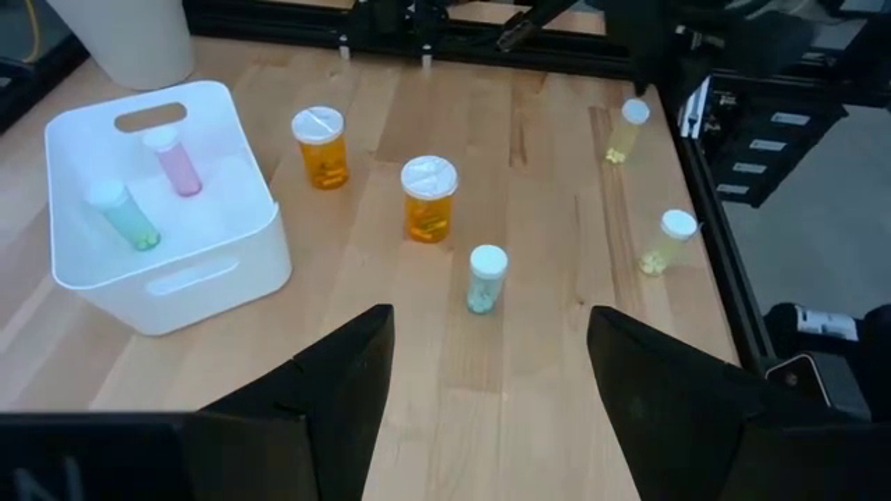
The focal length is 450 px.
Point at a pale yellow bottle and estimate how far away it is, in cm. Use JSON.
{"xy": [635, 110], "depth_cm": 44.0}
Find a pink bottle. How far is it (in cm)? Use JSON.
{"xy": [162, 138], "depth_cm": 37.7}
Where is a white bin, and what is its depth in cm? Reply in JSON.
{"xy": [217, 265], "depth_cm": 31.0}
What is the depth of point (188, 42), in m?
0.533
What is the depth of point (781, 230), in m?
1.584
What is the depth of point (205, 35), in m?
0.598
